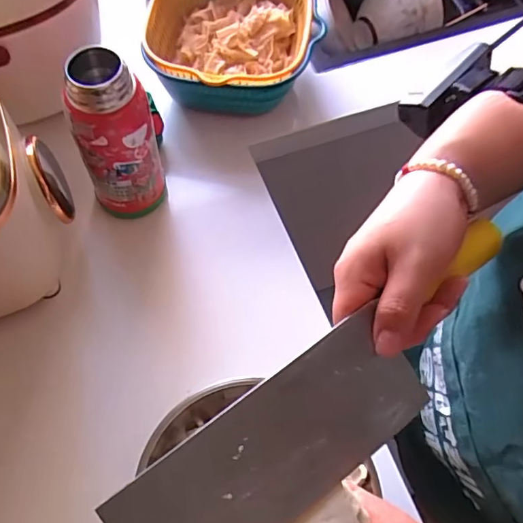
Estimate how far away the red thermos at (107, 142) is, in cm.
50.1
